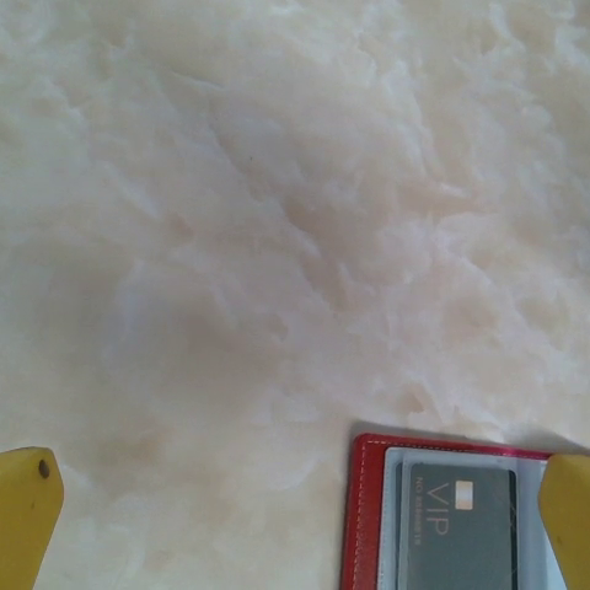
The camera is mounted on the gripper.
1. Calculate the tool-frame translation, excluding approach, that aligns the gripper with the dark credit card at pixel (455, 526). In cm, please. A rough figure will do. Write numbers in words.
six centimetres to the right and ten centimetres down
2. Calculate the tool-frame translation, excluding approach, that aligns the gripper with the open red card holder at pixel (368, 510). In cm, please. A rough figure will do. Write numbers in words.
three centimetres to the right and nine centimetres down
3. Say the depth of the dark credit card at pixel (455, 526). In cm, please. A rough figure will do. Write numbers in words.
twenty centimetres
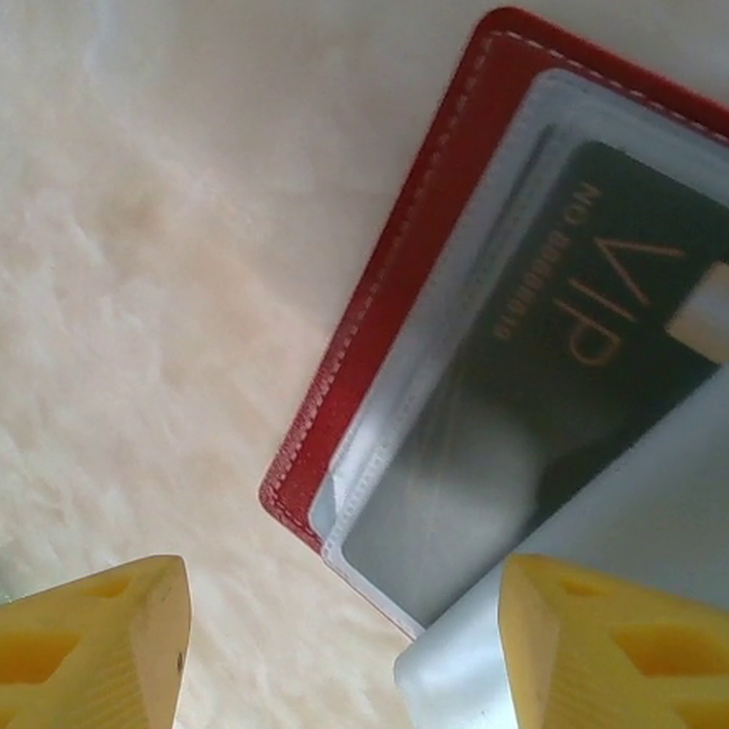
4. Calculate the tool-frame translation, excluding approach, that aligns the gripper with the black credit card at pixel (586, 353). In cm, please. A rough figure will do. Write numbers in words.
three centimetres to the right and three centimetres up
5. Say the depth of the black credit card at pixel (586, 353). In cm, please. A rough figure will do. Write numbers in words.
nine centimetres
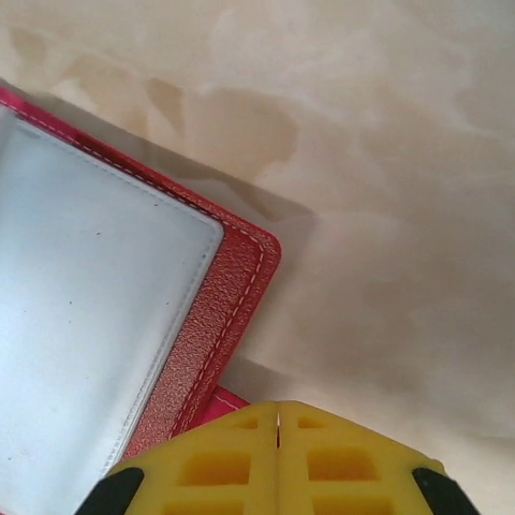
6. Calculate the tool-frame translation, excluding approach, that aligns the gripper with the red card holder at pixel (237, 281). In cm, please. A rough figure will do. Write numbers in words.
one centimetre to the left and two centimetres up
7. Say the depth of the red card holder at pixel (237, 281). In cm, please. A rough figure will do. Write numbers in words.
eleven centimetres
